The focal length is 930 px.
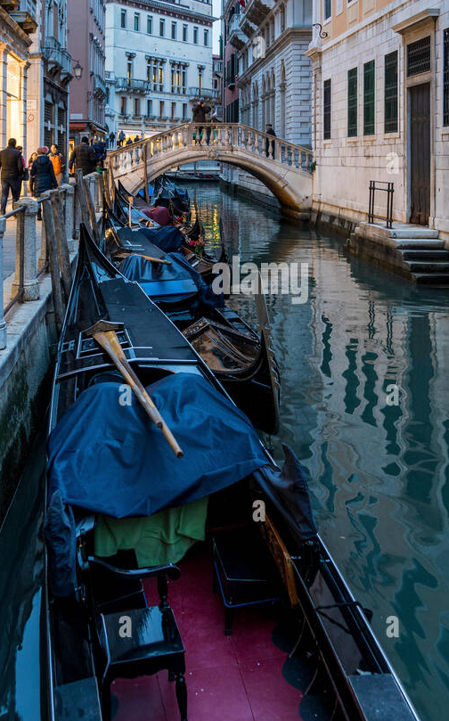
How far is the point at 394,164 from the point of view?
15.7 metres

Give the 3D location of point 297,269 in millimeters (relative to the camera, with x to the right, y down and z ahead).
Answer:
(1248, -1544, 15749)

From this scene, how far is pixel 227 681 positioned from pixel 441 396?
4.81 metres

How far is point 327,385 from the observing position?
27.3 ft

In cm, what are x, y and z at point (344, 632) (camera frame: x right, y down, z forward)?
(42, 94, 327)

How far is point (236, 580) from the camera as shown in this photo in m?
3.77

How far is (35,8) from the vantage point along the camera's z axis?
23490 millimetres

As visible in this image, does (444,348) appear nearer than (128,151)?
Yes

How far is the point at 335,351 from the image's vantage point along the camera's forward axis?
9663 mm

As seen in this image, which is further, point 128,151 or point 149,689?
point 128,151

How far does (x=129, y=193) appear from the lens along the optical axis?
23688mm

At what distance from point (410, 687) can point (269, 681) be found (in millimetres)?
667

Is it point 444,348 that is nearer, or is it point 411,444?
point 411,444

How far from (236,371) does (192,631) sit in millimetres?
3341

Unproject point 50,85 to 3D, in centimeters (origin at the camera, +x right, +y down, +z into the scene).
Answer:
(-528, -835, 2821)

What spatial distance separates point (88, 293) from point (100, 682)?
221 inches

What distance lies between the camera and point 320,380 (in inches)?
334

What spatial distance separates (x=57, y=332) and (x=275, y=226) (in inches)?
613

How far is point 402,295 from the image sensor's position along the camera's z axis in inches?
491

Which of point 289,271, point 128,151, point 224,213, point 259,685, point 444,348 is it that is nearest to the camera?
point 259,685

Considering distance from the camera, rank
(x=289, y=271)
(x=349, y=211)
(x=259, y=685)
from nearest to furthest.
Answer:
(x=259, y=685) < (x=289, y=271) < (x=349, y=211)

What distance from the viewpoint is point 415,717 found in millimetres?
2820

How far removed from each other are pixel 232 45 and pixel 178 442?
48109 mm
